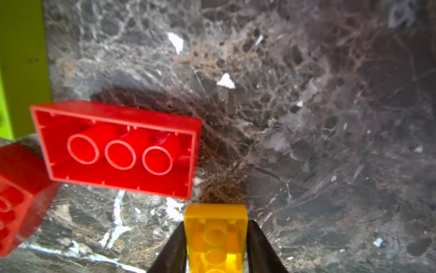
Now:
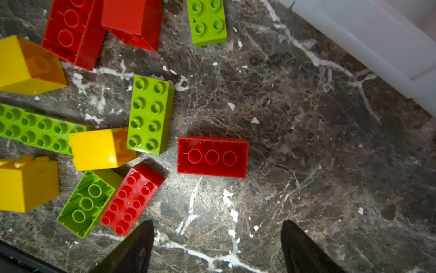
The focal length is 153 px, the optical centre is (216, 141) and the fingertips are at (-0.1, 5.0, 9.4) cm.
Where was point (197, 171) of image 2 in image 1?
[93, 179]
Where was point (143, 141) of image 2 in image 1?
out of view
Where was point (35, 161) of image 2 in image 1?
out of view
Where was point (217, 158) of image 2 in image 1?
[132, 159]
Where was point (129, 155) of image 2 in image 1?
out of view
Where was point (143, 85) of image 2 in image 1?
out of view
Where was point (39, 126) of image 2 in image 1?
out of view
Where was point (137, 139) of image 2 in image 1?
out of view
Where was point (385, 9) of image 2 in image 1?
out of view
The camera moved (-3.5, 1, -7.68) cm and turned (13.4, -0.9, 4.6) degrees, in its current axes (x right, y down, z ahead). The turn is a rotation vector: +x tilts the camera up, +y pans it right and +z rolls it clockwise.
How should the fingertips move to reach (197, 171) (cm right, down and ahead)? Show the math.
Match in image 1: (93, 179)
Lens distortion: small
Corrected for the turn = (93, 179) rotated by (-13.4, 0.9, -4.6) degrees = (90, 230)
Disparity in x = 90 - 197 = -107 px
Pixels from centre = 90 - 216 = -126 px
Depth = (focal length * move right - pixels from centre * move ahead) / disparity = (153 * (-3.5) - (-126) * (-7.68)) / (-107) = (-535.5 - 967.68) / (-107) = -1503.18 / (-107) = 14.0 cm
Right of the camera: about -1.7 cm
Down from the camera: about 2.6 cm
Offset = (right, down, depth) - fingertips = (-1.7, 2.6, 14.0) - (-0.1, 5.0, 9.4) = (-1.6, -2.4, 4.6) cm
Between the fingers? no
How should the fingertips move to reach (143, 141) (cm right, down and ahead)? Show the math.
Match in image 1: out of view, so can't triangulate
Depth: about 14.1 cm
Right of the camera = (x - centre x) * depth / focal length = (143 - 216) * 14.1 / 153 = -6.7 cm
Down from the camera = (y - centre y) * depth / focal length = (141 - 141) * 14.1 / 153 = 0.0 cm
Offset = (right, down, depth) - fingertips = (-6.7, 0.0, 14.1) - (-0.1, 5.0, 9.4) = (-6.6, -5.0, 4.7) cm
Between the fingers? no
